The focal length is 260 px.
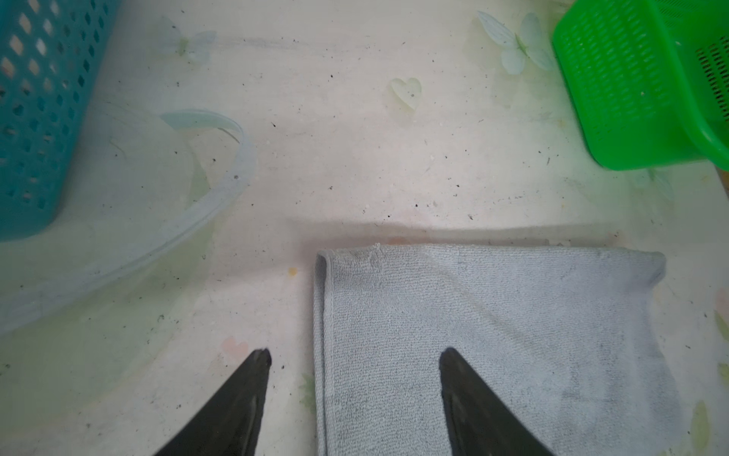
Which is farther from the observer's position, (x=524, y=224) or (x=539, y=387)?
(x=524, y=224)

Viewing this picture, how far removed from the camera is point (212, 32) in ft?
0.69

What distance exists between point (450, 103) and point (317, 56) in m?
0.14

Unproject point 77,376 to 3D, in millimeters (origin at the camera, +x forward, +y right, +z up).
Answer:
(147, -160, -85)

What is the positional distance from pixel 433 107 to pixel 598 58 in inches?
7.90

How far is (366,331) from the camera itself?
0.639 feet

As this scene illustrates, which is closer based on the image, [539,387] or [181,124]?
[181,124]

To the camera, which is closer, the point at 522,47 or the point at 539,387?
the point at 539,387

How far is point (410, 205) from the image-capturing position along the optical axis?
0.23 metres

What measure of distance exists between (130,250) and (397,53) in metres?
0.28

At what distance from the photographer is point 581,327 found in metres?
0.25

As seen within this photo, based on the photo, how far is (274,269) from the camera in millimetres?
188

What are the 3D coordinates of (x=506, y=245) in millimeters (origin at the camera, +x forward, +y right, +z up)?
(249, 147, -24)

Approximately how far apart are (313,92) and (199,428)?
0.22 metres

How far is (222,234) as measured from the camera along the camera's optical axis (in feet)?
0.60

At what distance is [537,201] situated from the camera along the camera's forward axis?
0.899 ft

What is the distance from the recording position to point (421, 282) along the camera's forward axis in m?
0.21

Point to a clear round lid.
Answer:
(220,178)
